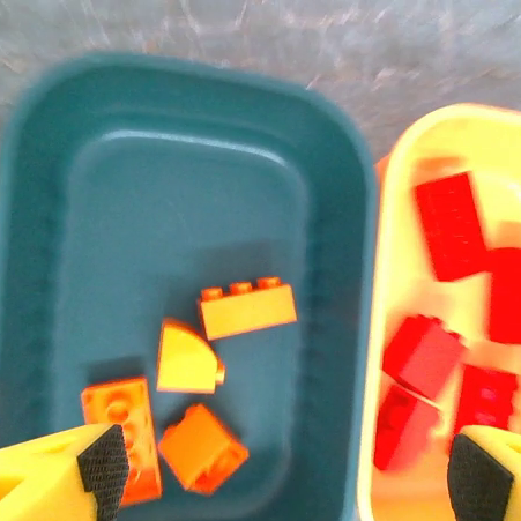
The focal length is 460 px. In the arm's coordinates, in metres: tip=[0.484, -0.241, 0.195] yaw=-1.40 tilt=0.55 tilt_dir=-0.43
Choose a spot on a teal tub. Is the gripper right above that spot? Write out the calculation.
Teal tub: pixel (34, 116)
Spot straight below the gripper: (200, 347)
Gap right in the image ≈ -0.069 m
Gap up in the image ≈ 0.102 m
Image right, in the arm's axes = (cos(yaw), sin(yaw)) = (cos(-1.40), sin(-1.40)) = (0.170, -0.985)
Image up, in the arm's axes = (-sin(yaw), cos(yaw)) = (0.985, 0.170)
Move = gap right × image right + gap up × image up = -0.069 × (0.170, -0.985) + 0.102 × (0.985, 0.170) = (0.089, 0.085) m
New position = tip + move = (0.484, -0.241) + (0.089, 0.085) = (0.573, -0.156) m
Length of the move = √(0.089² + 0.085²) = 0.123 m
Lined up (within 0.02 m)? 0.123 ≥ 0.02, so no
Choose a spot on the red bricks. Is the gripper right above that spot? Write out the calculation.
Red bricks: pixel (452, 226)
Spot straight below the gripper: (200, 347)
Gap right in the image ≈ 0.157 m
Gap up in the image ≈ 0.063 m
Image right, in the arm's axes = (cos(yaw), sin(yaw)) = (cos(-1.40), sin(-1.40)) = (0.170, -0.985)
Image up, in the arm's axes = (-sin(yaw), cos(yaw)) = (0.985, 0.170)
Move = gap right × image right + gap up × image up = 0.157 × (0.170, -0.985) + 0.063 × (0.985, 0.170) = (0.089, -0.144) m
New position = tip + move = (0.484, -0.241) + (0.089, -0.144) = (0.573, -0.385) m
Length of the move = √(0.089² + (-0.144)²) = 0.169 m
Lined up (within 0.02 m)? 0.169 ≥ 0.02, so no
